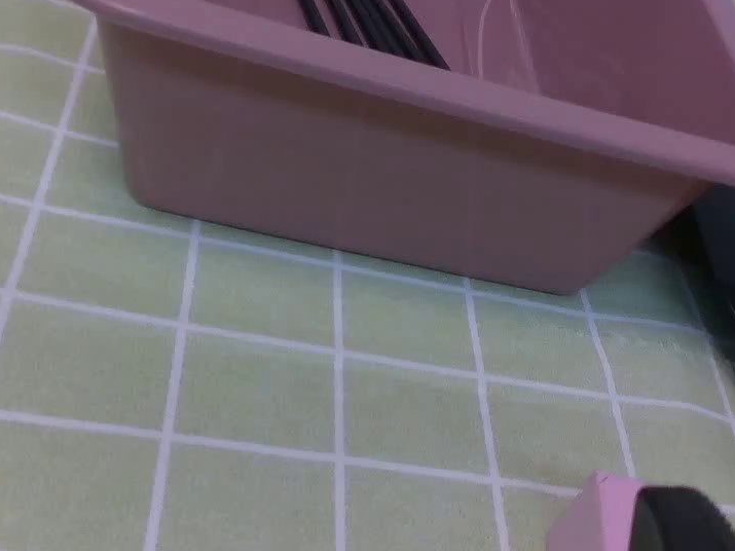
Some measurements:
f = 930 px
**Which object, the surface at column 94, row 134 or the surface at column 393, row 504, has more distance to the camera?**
The surface at column 94, row 134

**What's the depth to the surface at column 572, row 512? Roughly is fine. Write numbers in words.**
Two hundred seventy-three millimetres

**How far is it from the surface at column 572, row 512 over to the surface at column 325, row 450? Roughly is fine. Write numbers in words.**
Seventy-seven millimetres

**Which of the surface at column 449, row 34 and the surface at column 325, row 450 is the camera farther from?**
The surface at column 449, row 34

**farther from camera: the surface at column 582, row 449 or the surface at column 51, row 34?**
The surface at column 51, row 34

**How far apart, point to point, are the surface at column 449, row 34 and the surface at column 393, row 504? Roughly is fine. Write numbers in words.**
Two hundred seventy-eight millimetres

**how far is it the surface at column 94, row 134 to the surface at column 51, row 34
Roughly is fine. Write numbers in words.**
Sixty-two millimetres

